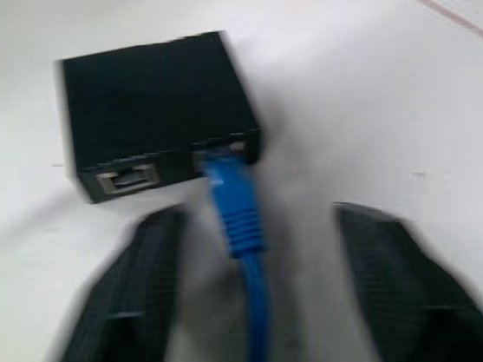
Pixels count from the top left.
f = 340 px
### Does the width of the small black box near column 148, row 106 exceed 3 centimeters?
yep

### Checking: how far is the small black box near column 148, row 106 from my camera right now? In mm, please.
100

